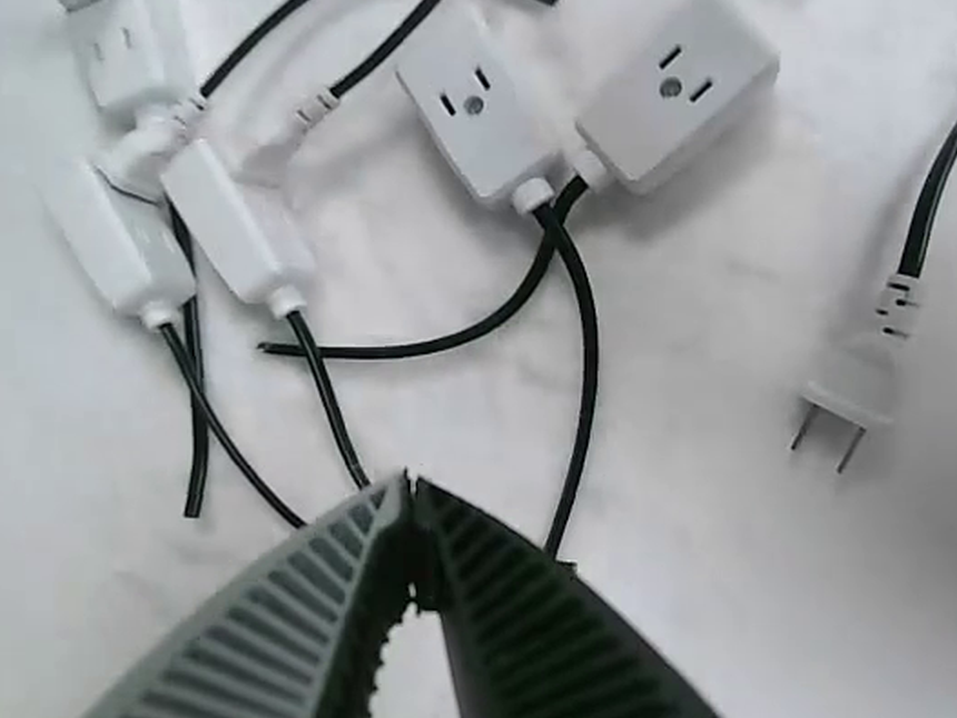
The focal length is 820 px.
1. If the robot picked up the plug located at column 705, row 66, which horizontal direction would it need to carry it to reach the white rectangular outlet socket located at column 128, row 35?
left
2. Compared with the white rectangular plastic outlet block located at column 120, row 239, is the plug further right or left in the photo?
right
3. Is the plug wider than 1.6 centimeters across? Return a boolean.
true
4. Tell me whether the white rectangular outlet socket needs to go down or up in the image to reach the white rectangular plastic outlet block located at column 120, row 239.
down
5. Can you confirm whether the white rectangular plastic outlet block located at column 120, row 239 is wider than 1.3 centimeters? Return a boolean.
true
